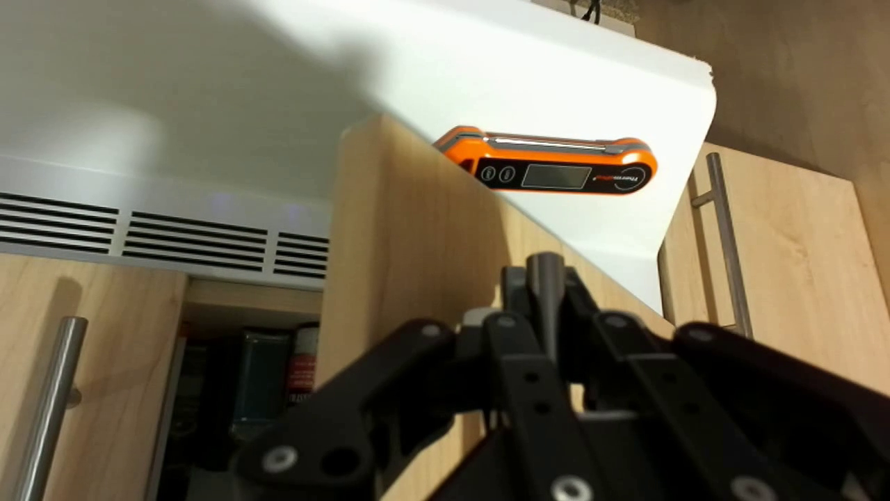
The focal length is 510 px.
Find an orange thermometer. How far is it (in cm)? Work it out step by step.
Pixel: (557, 168)
Opposite edges: (543, 191), (546, 137)
Span in the image = sqrt((546 - 543)^2 + (191 - 137)^2) = 54 px
Actual span: about 3.7 cm
Depth = focal length * actual span / span in the image = 510 * 3.7 / 54 = 34.9 cm
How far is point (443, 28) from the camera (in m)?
0.284
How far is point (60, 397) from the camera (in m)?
0.252
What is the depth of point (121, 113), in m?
0.300
